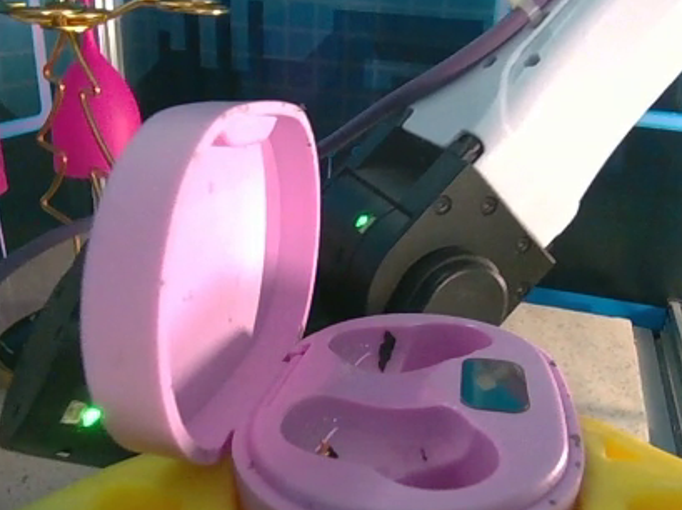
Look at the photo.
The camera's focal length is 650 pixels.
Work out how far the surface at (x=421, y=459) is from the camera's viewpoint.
8 cm
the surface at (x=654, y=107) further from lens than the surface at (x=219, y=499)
yes
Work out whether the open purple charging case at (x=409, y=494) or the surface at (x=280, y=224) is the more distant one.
the surface at (x=280, y=224)
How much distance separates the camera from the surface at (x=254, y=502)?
8 cm
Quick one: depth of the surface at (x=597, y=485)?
8 cm
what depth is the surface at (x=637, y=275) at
72 cm
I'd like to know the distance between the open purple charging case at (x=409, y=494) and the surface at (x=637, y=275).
73 cm
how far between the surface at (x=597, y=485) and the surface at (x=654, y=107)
68 cm
